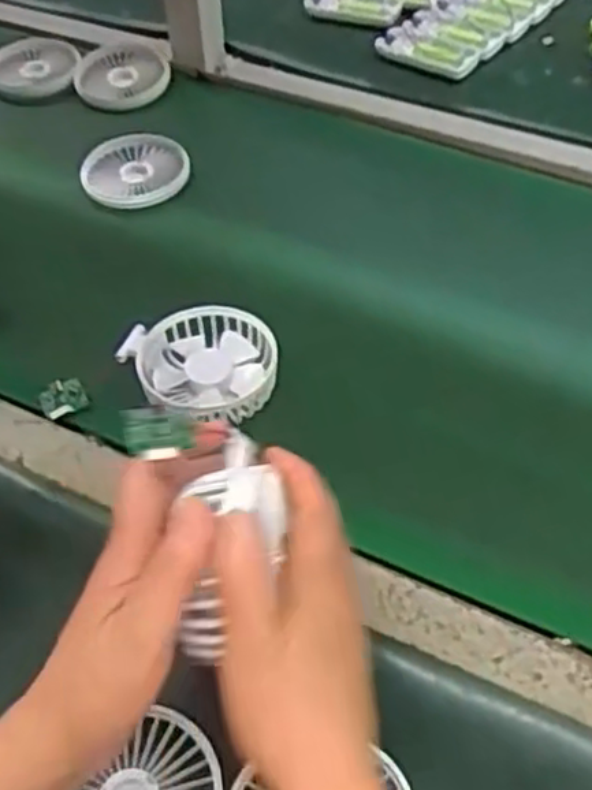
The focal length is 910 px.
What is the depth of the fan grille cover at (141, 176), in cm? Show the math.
Endpoints: (79, 172), (191, 172)
True span ≈ 9.8 cm
Apparent span = 191 - 79 = 112 px
Distance from the camera = focal length * true span / apparent span = 910 * 9.8 / 112 = 79.6 cm
